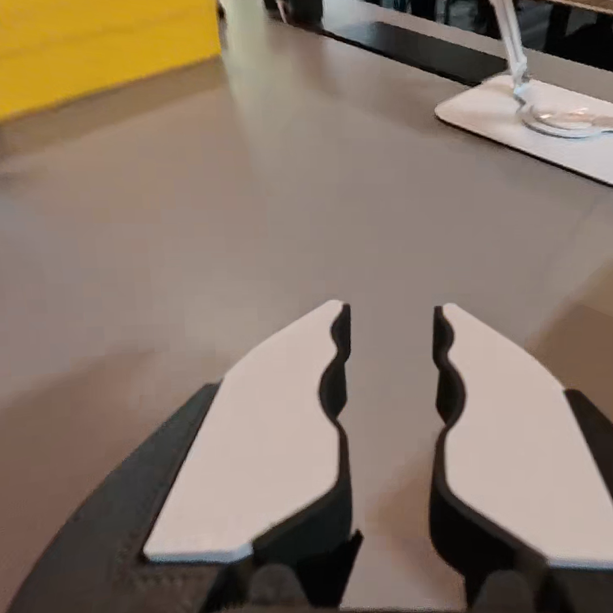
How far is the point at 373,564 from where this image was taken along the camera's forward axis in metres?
0.18

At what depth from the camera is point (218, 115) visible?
0.50 meters

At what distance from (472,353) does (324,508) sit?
51 millimetres

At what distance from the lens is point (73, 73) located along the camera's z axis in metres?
0.52

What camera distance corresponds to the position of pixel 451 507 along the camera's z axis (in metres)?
0.07

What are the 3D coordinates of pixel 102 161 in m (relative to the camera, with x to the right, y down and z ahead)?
(-0.164, -0.120, 0.438)

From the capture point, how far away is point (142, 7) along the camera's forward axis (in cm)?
53.7

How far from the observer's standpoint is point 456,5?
9.262ft

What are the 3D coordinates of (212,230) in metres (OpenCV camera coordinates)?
(-0.062, -0.052, 0.353)

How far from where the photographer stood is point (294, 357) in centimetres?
10.5

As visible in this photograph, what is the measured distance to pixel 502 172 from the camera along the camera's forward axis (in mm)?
384

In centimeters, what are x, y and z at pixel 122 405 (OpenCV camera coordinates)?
(-8.8, 5.2, 25.0)

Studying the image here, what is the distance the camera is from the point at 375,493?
19.8 cm
